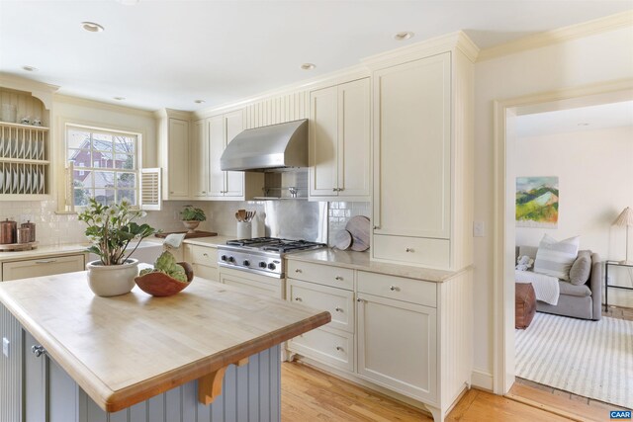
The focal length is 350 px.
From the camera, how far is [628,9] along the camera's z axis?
78.6 inches

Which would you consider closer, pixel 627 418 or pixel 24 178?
pixel 627 418

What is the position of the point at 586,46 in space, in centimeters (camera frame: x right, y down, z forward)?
(168, -102, 221)

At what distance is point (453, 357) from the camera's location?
2.38 metres

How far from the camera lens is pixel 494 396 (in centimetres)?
254

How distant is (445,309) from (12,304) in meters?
2.28

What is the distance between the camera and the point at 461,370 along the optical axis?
2.51 metres

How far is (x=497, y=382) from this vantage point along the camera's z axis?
2.56 m

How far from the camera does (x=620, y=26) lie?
2.08 metres

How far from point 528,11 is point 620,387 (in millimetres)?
2777

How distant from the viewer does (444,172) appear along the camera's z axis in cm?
235

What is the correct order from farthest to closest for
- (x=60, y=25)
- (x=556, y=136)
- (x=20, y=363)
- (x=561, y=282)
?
(x=556, y=136)
(x=561, y=282)
(x=60, y=25)
(x=20, y=363)

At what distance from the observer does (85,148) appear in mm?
4047

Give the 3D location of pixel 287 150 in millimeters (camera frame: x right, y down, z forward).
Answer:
(-255, -528, 3104)

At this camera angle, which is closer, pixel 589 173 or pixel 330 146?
pixel 330 146

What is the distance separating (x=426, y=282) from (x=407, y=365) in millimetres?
590

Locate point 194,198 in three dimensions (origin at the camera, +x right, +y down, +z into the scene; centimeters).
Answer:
(-155, -16, 449)

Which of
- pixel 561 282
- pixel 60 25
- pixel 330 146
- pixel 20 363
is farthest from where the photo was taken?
pixel 561 282

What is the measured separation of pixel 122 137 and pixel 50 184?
41.7 inches

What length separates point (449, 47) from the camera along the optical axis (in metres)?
2.31

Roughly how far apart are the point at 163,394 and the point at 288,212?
274 cm

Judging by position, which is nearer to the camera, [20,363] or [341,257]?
[20,363]

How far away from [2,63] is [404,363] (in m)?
3.87
